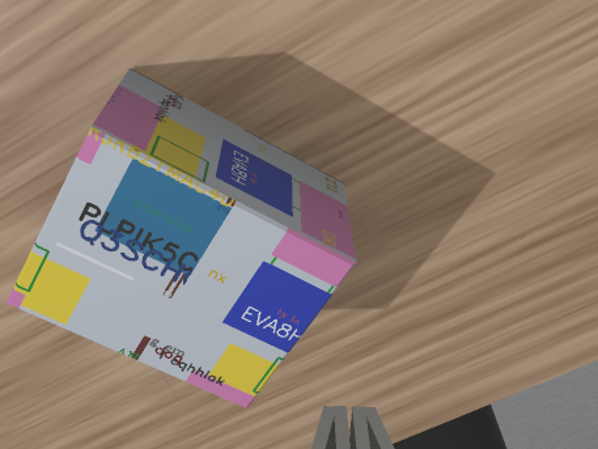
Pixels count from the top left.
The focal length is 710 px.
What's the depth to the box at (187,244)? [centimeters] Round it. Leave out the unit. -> 16
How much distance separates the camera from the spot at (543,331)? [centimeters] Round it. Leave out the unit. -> 23
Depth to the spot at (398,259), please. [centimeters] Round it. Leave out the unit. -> 21
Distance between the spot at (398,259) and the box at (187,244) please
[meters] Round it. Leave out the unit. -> 0.08
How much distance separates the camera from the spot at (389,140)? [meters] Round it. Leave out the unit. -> 0.19
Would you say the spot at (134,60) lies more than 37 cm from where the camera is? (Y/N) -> N
